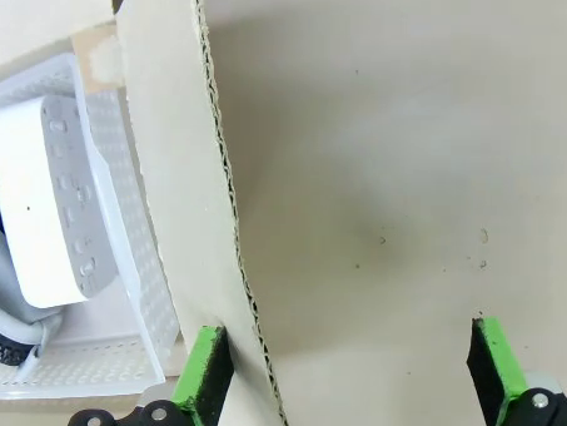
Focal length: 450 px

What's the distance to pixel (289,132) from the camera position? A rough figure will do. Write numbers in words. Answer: thirty-one centimetres
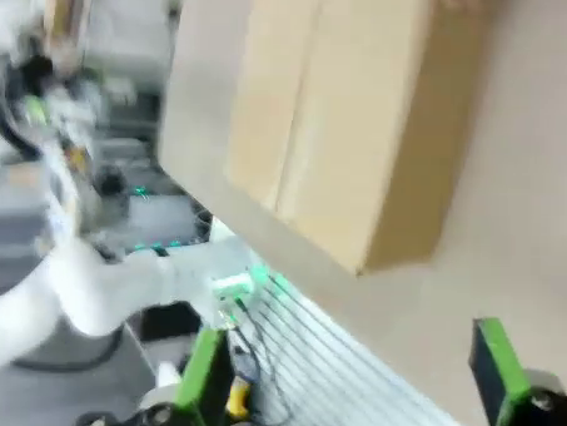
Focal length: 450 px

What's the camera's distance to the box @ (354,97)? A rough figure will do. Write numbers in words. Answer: thirty-seven centimetres
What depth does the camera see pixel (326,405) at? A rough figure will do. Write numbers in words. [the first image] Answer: thirty-five centimetres
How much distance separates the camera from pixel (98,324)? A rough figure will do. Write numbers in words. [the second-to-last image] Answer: thirty-five centimetres
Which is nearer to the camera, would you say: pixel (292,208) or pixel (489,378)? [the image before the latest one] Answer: pixel (489,378)
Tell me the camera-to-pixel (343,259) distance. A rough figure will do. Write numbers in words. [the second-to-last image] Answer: thirty-three centimetres
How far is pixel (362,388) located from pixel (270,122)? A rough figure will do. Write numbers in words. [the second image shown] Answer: forty-seven centimetres
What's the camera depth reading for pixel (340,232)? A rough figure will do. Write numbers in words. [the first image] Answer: thirty-two centimetres
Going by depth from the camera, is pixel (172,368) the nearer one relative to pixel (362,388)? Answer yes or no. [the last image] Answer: no
